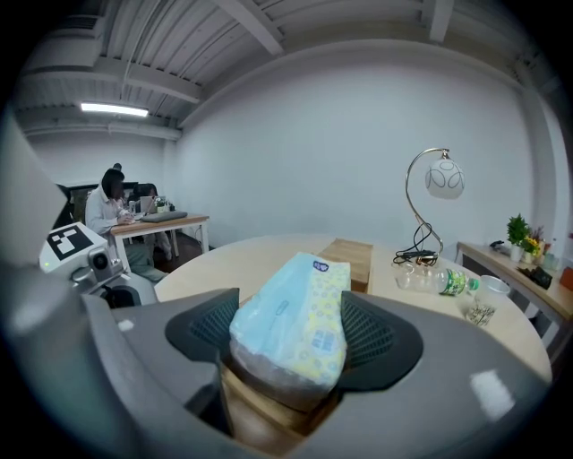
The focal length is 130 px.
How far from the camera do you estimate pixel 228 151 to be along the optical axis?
1.61 m

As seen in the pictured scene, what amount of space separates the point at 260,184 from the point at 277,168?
263 mm

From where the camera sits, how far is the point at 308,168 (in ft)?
3.83

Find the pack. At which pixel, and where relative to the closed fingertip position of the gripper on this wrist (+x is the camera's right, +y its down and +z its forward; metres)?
(295, 319), offset (0.011, 0.007, -0.032)

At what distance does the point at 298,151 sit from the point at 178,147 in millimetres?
3140

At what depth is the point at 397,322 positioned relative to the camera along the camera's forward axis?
1.57 inches

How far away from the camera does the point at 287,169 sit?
1261 millimetres

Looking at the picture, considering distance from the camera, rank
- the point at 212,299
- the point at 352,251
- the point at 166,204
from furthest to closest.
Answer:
the point at 166,204
the point at 352,251
the point at 212,299

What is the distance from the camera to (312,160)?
1.14 meters

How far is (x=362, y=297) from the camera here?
70mm

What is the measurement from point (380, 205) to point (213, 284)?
1165mm

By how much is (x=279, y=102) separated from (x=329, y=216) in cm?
133.7

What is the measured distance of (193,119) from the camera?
1.97 m

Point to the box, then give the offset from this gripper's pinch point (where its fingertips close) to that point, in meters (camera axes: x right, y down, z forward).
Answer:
(350, 253), offset (0.151, 0.013, 0.185)

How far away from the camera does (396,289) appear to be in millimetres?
259

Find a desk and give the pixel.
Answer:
(163,226)

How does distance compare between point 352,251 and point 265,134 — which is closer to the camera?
point 352,251

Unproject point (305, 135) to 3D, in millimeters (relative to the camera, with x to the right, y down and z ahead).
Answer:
(162, -832, 1118)

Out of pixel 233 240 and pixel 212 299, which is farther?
pixel 233 240

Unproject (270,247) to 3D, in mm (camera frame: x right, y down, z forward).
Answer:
(-68, 89, 513)
